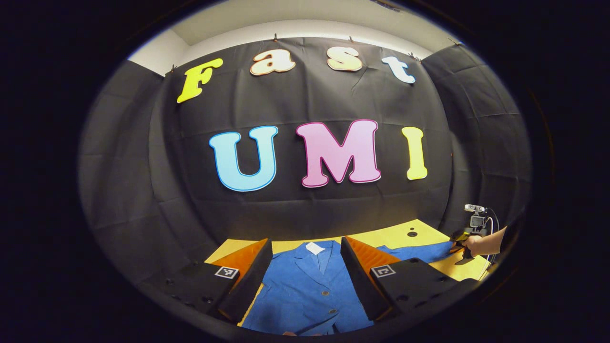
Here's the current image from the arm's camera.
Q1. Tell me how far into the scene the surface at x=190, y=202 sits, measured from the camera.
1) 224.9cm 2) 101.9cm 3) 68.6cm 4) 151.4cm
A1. 3)

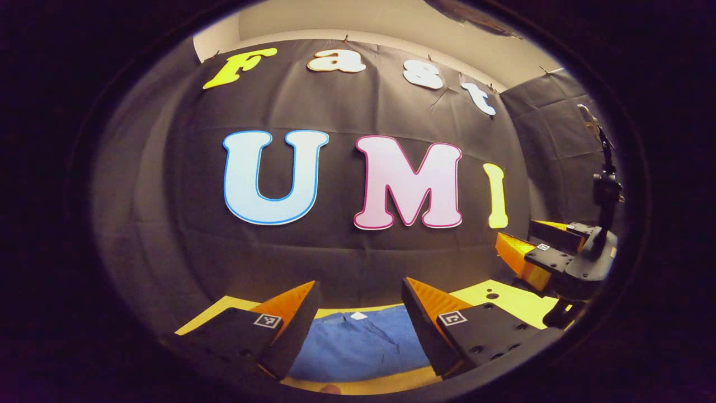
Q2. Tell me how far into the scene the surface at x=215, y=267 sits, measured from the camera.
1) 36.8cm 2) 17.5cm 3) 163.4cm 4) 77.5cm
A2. 1)

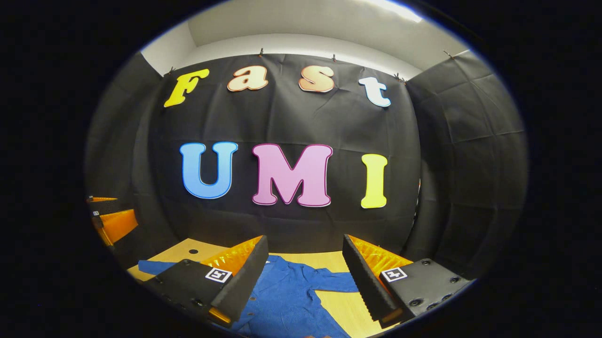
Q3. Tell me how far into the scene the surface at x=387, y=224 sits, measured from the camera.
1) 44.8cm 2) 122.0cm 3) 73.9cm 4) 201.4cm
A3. 3)

